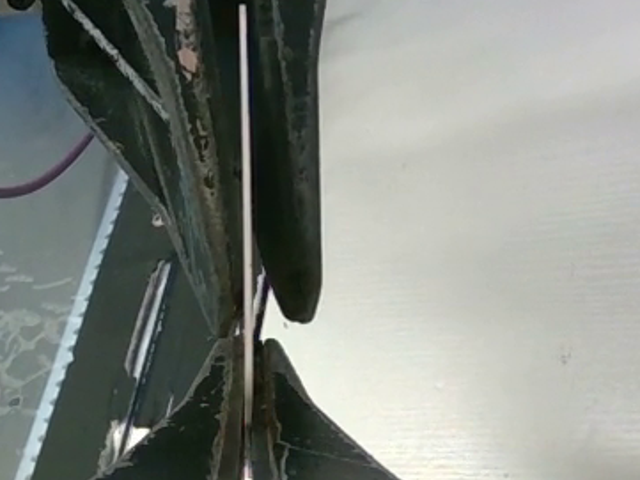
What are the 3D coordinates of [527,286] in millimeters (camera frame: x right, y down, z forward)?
(89, 20, 339)

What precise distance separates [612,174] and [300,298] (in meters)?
0.265

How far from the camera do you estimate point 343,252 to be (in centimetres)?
39.1

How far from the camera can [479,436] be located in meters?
0.309

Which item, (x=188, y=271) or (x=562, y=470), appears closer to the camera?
(x=188, y=271)

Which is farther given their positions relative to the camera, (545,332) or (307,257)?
(545,332)

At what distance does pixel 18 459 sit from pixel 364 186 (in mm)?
234

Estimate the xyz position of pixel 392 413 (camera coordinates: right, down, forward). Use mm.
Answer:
(31, 74, 329)

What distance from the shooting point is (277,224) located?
4.96 inches

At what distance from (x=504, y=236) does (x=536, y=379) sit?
0.073m

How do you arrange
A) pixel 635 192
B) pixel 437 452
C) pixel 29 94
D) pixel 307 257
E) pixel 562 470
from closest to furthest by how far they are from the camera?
pixel 307 257
pixel 562 470
pixel 437 452
pixel 635 192
pixel 29 94

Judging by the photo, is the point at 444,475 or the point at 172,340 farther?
the point at 172,340

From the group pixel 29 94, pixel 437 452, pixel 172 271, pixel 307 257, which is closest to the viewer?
pixel 307 257

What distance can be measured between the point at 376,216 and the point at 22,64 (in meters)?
0.405

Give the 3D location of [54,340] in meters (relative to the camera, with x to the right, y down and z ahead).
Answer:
(-0.155, 0.059, 0.432)

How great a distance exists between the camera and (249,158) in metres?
0.124

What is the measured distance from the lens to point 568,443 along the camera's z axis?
0.294 m

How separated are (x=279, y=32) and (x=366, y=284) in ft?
0.852

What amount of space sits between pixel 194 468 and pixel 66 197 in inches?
18.05

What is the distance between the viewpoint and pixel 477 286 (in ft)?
1.142

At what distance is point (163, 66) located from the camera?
118 mm

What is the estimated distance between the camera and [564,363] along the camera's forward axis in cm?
31.3

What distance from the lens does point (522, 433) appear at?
303 millimetres
